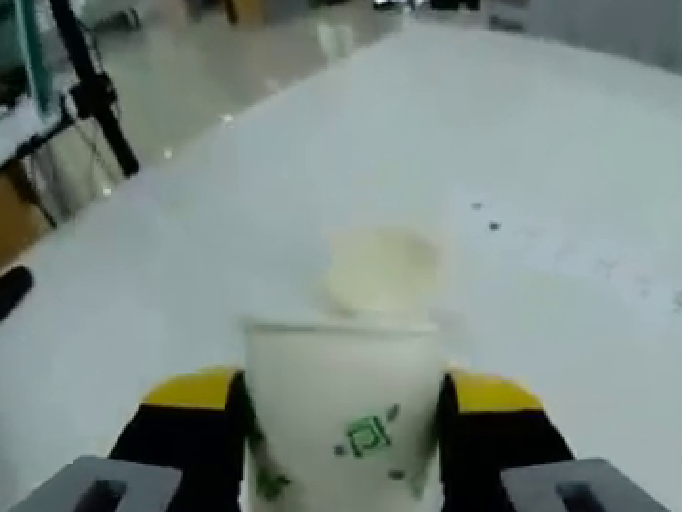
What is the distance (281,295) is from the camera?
14.35 inches

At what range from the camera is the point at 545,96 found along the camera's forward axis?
1.773 feet

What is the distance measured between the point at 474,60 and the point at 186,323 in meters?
0.676

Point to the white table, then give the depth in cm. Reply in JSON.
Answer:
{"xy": [623, 381], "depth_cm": 23.6}

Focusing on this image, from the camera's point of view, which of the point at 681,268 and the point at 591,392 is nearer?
the point at 591,392

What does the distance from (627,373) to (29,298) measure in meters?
0.643

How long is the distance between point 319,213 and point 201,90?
3346 mm

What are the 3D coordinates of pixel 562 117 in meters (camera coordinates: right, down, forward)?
(0.316, -0.185, 0.487)

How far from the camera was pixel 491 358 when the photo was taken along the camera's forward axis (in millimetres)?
281

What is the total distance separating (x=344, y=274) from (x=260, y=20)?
5315 millimetres

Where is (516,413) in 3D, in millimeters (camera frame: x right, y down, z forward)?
(42, 40, 87)

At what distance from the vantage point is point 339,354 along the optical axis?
90 millimetres

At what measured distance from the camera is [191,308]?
0.369m

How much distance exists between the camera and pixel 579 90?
21.08 inches

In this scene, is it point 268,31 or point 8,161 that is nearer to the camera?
point 8,161

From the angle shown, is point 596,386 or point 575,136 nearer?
point 596,386

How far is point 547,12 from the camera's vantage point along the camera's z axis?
0.713 meters

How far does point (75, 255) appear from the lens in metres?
0.466
